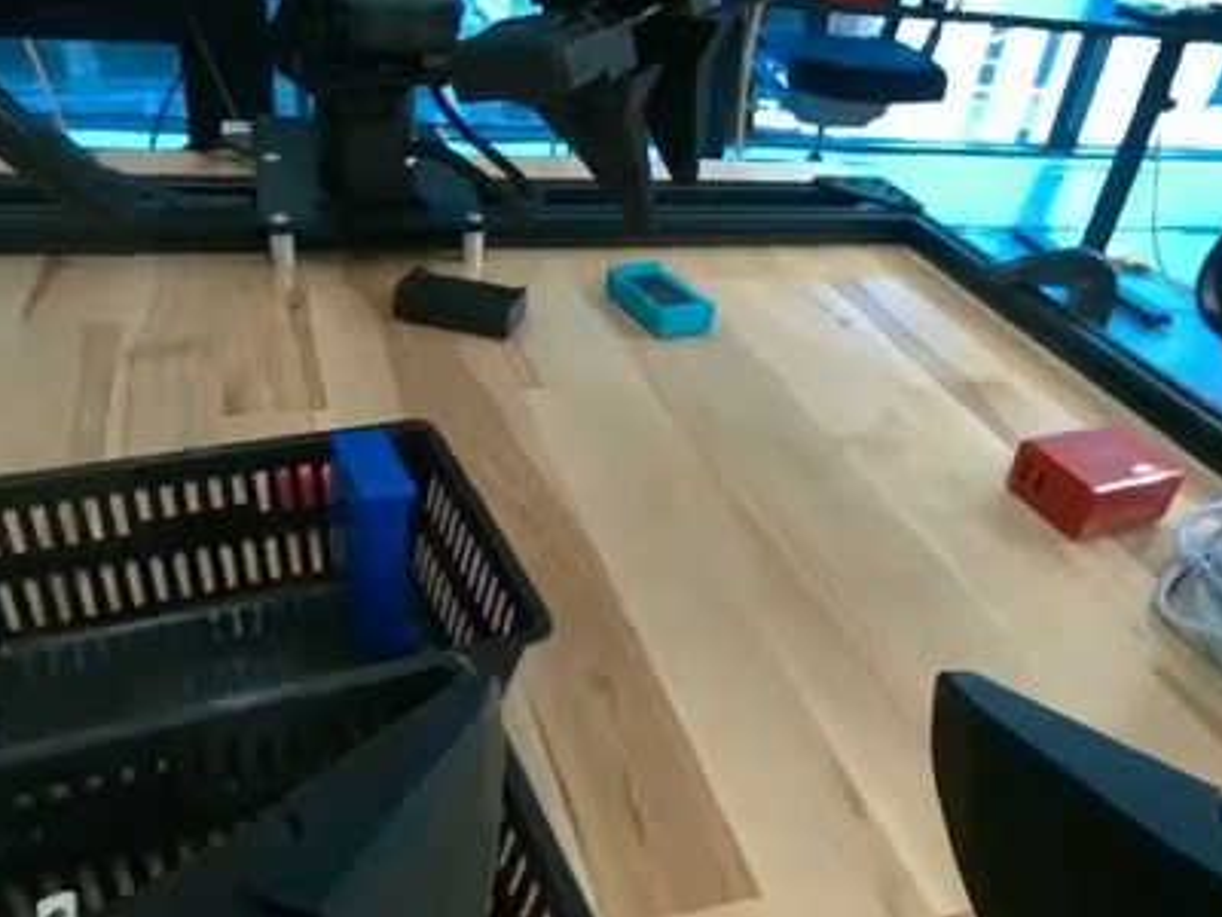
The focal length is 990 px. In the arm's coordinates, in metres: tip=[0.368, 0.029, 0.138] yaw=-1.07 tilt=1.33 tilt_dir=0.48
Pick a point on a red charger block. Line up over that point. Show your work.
Red charger block: at (1095, 478)
Where the gripper would land: below the picture
Error right in the picture ≈ 0.183 m
Error up in the picture ≈ 0.270 m
Picture right, in the arm's axes = (cos(yaw), sin(yaw)) = (cos(-1.07), sin(-1.07)) = (0.480, -0.877)
Picture up, in the arm's axes = (-sin(yaw), cos(yaw)) = (0.877, 0.480)
Move = error right * picture right + error up * picture up = 0.183 * (0.480, -0.877) + 0.270 * (0.877, 0.480) = (0.325, -0.031) m
Target = tip + move = (0.368, 0.029) + (0.325, -0.031) = (0.693, -0.002) m
Distance to move = sqrt(0.325^2 + (-0.031)^2) = 0.326 m
Lined up before moving (within 0.02 m)? 0.326 >= 0.02, so no
